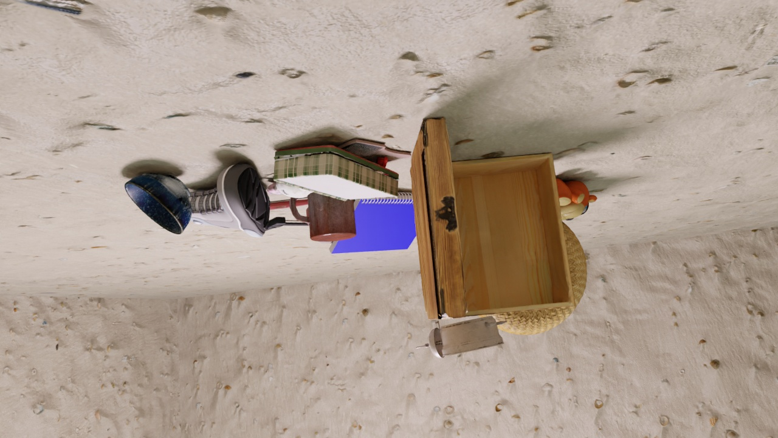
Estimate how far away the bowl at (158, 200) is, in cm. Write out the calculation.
Opposite edges: (132, 178), (187, 226)
True size parallel to the image plane ≈ 11.6 cm
Size in the image = √((187 − 132)² + (226 − 178)²) = 73 px
Focal length ≈ 560 px
Depth = focal length × true size / size in the image = 560 × 11.6 / 73 = 89.0 cm
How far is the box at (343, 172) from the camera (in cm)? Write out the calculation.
Opposite edges: (274, 169), (398, 175)
True size parallel to the image plane ≈ 19.7 cm
Size in the image = √((398 − 274)² + (175 − 169)²) = 124 px
Depth = focal length × true size / size in the image = 560 × 19.7 / 124 = 89.0 cm
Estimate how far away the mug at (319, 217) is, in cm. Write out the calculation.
Opposite edges: (290, 208), (354, 208)
True size parallel to the image plane ≈ 12.1 cm
Size in the image = 354 − 290 = 64 px
Depth = focal length × true size / size in the image = 560 × 12.1 / 64 = 105.9 cm
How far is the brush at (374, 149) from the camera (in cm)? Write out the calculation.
Opposite edges: (338, 145), (410, 155)
True size parallel to the image plane ≈ 11.3 cm
Size in the image = √((410 − 338)² + (155 − 145)²) = 73 px
Depth = focal length × true size / size in the image = 560 × 11.3 / 73 = 86.7 cm
